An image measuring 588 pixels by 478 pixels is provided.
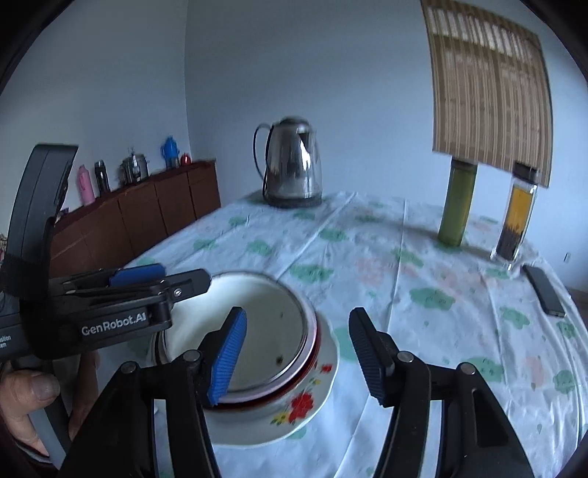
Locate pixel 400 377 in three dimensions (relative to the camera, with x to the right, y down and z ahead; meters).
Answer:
(0.036, 0.043, 0.064)

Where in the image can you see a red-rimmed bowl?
[312, 351]

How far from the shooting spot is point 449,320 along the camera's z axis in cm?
23.8

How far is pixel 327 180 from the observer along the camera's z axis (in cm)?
184.0

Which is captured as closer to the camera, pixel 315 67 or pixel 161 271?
pixel 161 271

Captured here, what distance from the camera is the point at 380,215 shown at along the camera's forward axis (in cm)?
54.1

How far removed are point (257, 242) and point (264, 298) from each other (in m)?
0.259

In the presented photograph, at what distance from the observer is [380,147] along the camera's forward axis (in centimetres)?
150.7

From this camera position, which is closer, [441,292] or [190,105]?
[441,292]

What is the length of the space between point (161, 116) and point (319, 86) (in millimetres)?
1723

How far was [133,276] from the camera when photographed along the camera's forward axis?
0.163 meters

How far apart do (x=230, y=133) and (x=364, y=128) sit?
1.322m

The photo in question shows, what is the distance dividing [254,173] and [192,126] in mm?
1082

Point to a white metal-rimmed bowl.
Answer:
(271,330)

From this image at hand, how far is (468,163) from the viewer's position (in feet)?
1.041

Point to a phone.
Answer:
[544, 290]

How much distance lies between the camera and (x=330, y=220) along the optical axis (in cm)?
52.1

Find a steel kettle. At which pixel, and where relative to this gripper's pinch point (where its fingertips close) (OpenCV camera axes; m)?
[290, 165], offset (-0.016, -0.268, 0.435)

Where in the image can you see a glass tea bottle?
(514, 220)

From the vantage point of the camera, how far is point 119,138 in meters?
1.481

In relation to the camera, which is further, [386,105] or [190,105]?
[190,105]

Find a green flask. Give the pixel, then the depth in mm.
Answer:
(456, 203), 364 mm

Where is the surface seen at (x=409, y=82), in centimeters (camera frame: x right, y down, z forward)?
(83.2, -124.5, 114.0)
